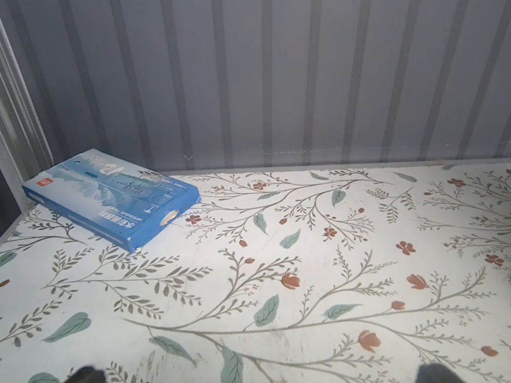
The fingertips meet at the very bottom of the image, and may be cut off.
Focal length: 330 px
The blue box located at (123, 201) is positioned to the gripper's left.
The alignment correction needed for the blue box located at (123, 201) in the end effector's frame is 0.141 m to the left and 0.074 m down.
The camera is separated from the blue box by 0.348 m.
